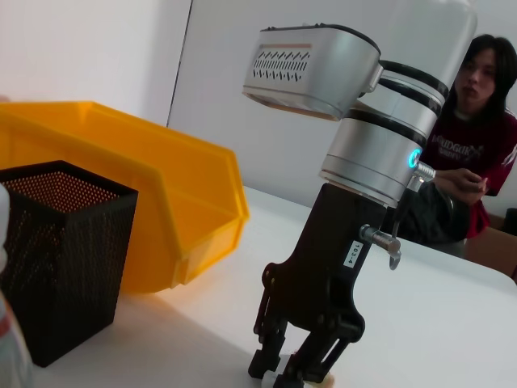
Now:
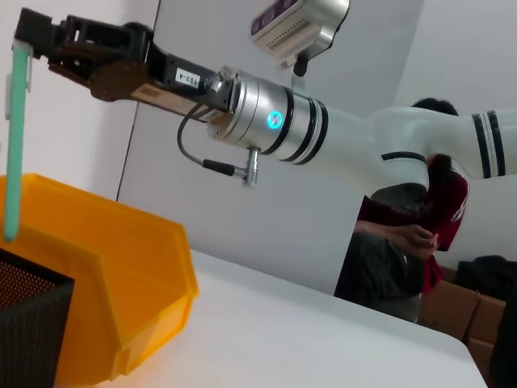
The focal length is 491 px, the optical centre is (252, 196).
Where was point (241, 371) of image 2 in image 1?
hidden
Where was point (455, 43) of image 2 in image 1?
out of view
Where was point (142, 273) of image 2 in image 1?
[195, 197]
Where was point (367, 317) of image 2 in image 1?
[413, 250]
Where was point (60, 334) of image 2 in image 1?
[125, 241]
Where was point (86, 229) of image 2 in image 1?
[141, 154]
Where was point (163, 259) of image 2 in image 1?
[215, 183]
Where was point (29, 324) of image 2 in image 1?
[99, 228]
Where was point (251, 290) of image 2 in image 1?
[297, 222]
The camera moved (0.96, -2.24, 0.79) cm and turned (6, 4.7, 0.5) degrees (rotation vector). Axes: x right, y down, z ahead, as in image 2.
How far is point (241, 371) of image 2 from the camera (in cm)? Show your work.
Match in image 1: hidden, so can't triangulate
Depth ≈ 48.6 cm
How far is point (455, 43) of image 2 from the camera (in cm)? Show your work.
Match in image 1: out of view, so can't triangulate
Depth ≈ 254.2 cm
